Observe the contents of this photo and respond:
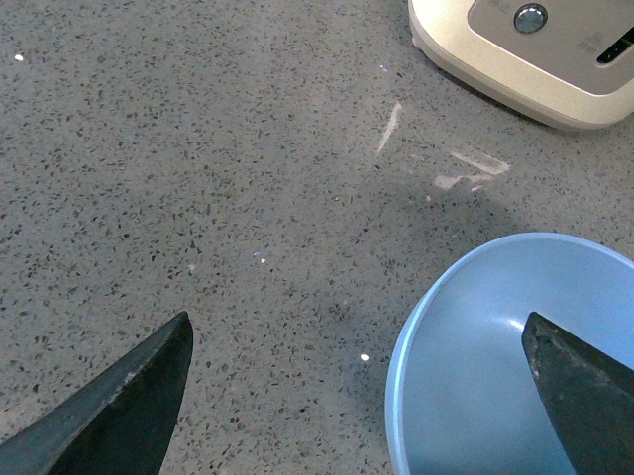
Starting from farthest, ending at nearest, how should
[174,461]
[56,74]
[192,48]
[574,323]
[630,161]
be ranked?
[630,161], [192,48], [56,74], [574,323], [174,461]

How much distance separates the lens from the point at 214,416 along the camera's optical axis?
0.527 feet

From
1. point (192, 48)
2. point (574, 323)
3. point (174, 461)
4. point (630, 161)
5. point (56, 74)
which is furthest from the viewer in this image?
point (630, 161)

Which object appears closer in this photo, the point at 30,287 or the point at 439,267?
the point at 30,287

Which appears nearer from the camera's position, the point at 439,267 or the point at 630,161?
the point at 439,267

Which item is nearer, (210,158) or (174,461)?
(174,461)

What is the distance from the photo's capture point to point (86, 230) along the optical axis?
176mm

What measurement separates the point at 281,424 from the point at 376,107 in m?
0.18

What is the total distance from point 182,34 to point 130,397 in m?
0.22

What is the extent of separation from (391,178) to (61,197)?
0.532 feet

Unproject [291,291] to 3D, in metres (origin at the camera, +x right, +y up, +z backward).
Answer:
(-0.012, -0.022, -0.184)

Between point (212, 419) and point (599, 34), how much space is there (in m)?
0.24

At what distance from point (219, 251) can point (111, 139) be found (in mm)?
80

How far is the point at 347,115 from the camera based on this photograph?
0.22 meters

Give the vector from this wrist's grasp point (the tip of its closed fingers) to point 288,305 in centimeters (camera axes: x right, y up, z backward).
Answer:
(-2.2, -0.7, -8.0)

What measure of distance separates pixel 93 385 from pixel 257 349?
0.338 ft

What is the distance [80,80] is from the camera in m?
0.20

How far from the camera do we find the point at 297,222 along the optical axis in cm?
19.6

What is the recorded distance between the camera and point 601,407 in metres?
0.08

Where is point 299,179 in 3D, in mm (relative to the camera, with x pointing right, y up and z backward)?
(-9, 33, -205)

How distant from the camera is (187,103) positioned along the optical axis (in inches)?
8.20

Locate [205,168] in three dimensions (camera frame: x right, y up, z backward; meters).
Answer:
(-0.055, 0.037, -0.197)

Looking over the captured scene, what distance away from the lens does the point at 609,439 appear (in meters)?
0.07

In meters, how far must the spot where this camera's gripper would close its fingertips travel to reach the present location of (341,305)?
0.09

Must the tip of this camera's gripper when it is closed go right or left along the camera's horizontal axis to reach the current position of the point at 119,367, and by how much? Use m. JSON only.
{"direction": "left", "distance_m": 0.048}

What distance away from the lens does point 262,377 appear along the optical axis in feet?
0.55

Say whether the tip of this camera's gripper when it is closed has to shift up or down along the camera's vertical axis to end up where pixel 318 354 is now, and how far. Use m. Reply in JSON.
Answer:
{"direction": "down", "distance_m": 0.028}
